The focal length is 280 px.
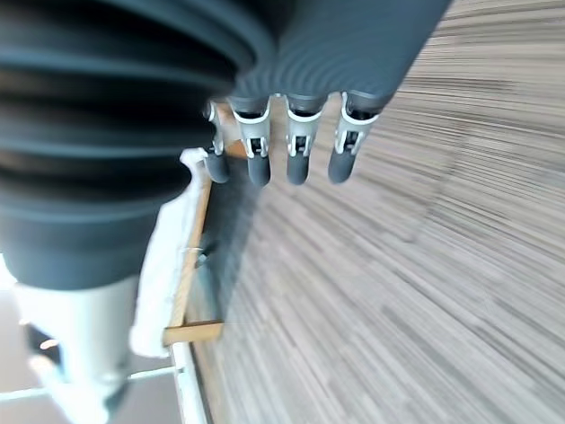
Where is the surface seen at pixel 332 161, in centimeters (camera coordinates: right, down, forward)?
(3.0, -3.0, 17.2)

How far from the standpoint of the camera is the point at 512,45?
0.613 m

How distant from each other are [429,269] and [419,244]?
67 millimetres

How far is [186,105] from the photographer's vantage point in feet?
0.210

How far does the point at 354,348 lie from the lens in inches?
35.83

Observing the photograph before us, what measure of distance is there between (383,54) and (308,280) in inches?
44.02

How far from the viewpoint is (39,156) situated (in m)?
0.059

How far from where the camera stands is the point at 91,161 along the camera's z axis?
0.062 m

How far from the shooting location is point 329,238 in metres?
1.047

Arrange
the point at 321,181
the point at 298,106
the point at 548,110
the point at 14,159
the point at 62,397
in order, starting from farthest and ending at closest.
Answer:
the point at 321,181
the point at 548,110
the point at 62,397
the point at 298,106
the point at 14,159

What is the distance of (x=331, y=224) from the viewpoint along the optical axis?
1.041 metres

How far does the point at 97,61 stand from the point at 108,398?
0.701ft

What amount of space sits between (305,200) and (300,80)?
1.108 m

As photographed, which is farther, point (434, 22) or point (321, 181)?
point (321, 181)

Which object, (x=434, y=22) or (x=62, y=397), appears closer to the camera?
(x=434, y=22)

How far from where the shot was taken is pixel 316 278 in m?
1.094

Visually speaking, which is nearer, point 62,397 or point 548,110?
point 62,397

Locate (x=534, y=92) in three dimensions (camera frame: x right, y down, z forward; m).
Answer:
(0.487, -0.229, 0.577)

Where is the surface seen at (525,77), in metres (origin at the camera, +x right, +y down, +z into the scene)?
(0.479, -0.265, 0.592)

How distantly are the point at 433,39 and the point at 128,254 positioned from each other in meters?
0.921

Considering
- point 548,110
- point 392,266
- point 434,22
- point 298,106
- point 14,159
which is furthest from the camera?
point 392,266

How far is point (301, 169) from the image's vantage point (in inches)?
7.06

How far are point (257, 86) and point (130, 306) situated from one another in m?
0.100
